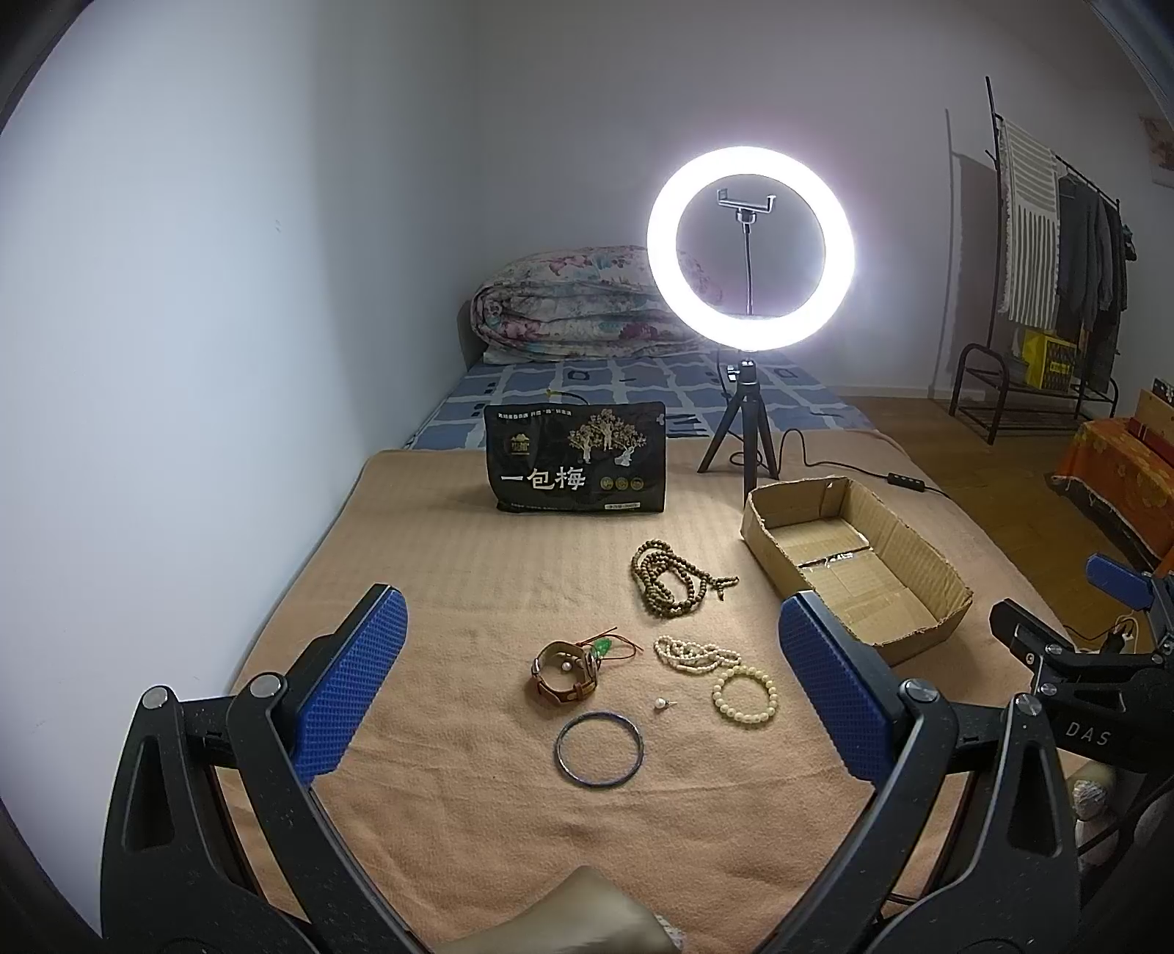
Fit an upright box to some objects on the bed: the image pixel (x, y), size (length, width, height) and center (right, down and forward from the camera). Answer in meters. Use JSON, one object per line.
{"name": "brown bracelet", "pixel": [585, 659], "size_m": [0.060, 0.057, 0.017], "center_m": [-0.021, 0.172, 0.371]}

